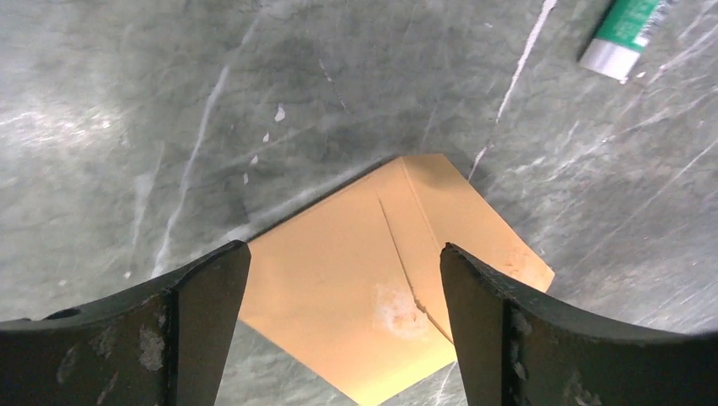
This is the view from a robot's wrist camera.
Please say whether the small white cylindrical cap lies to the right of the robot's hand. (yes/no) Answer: yes
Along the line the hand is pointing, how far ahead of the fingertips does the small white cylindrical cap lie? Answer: Moving straight along its axis, the tool tip reaches the level of the small white cylindrical cap after 65 millimeters.
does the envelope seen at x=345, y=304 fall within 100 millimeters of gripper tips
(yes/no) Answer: yes
